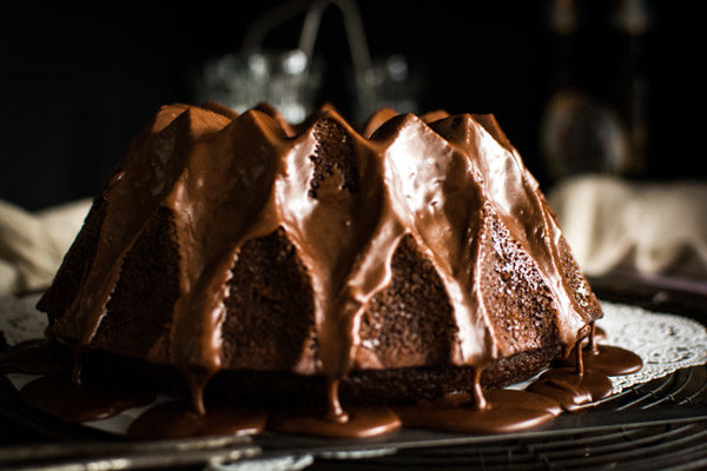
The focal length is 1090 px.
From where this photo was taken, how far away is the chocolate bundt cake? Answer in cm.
47.4
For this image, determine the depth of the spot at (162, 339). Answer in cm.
47.0
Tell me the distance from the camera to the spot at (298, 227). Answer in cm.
47.7
